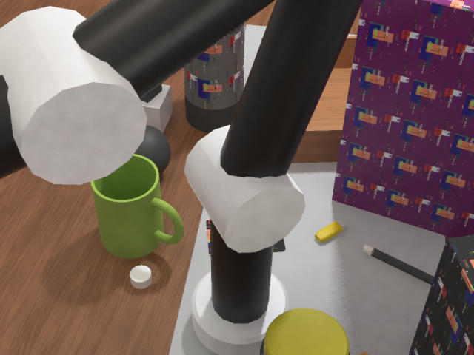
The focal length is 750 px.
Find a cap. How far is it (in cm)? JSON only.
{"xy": [141, 276], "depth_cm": 80.2}
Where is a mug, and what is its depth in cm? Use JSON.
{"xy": [134, 217], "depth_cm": 78.7}
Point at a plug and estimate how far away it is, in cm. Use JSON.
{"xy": [329, 231], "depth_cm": 85.4}
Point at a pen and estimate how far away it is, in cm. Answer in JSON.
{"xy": [398, 264], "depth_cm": 82.3}
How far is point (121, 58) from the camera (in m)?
0.433
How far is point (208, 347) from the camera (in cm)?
75.0
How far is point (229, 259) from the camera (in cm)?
66.6
